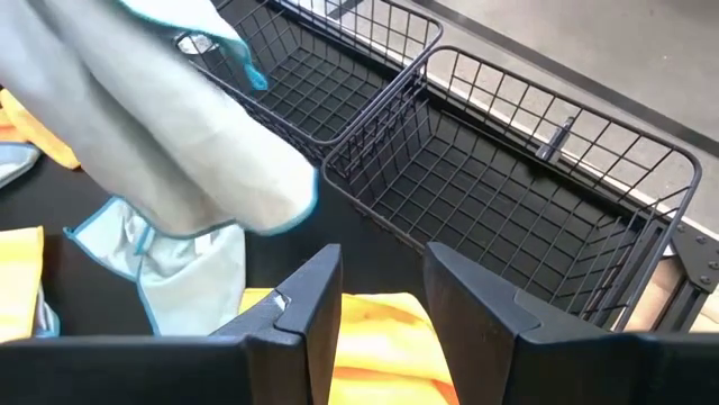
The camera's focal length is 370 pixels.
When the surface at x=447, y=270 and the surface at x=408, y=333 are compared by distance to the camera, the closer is the surface at x=447, y=270.
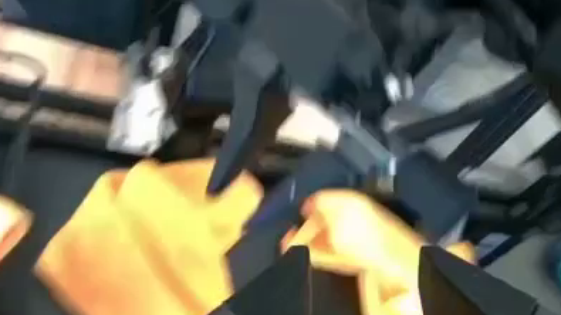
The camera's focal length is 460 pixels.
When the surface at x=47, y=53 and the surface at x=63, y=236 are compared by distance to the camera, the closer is the surface at x=63, y=236.
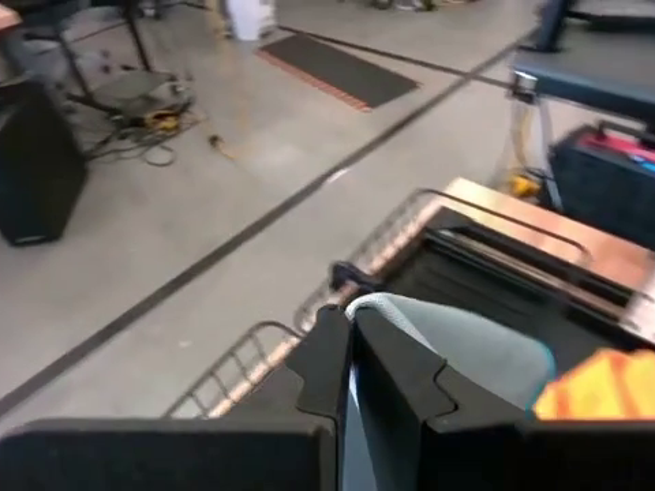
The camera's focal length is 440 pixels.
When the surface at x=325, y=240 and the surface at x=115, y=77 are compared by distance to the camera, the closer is the surface at x=325, y=240.
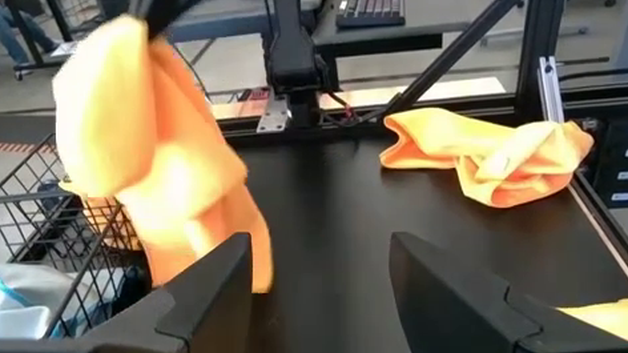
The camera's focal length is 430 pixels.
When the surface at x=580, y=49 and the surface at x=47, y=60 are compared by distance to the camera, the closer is the surface at x=580, y=49.
